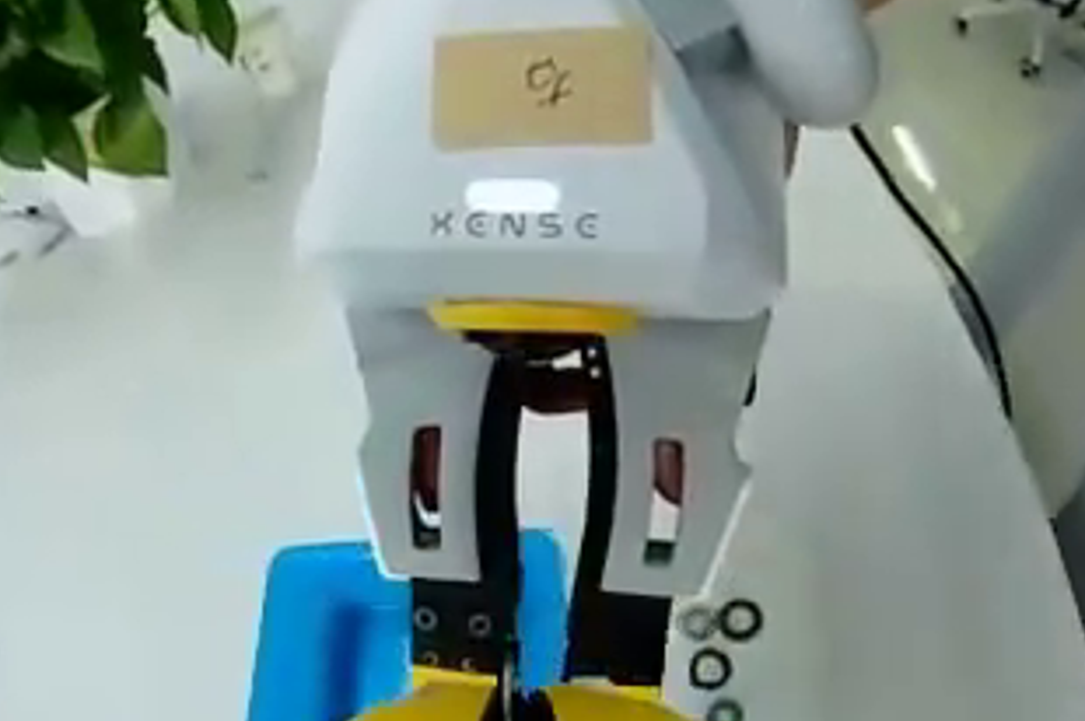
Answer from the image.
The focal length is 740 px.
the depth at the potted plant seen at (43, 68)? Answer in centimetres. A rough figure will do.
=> About 43 cm
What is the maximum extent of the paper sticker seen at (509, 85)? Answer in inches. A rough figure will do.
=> About 1 in
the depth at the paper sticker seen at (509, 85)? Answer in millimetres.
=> About 80 mm
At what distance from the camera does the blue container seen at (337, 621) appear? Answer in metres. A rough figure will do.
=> About 0.31 m
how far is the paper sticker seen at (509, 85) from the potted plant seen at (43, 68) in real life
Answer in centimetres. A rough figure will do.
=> About 51 cm
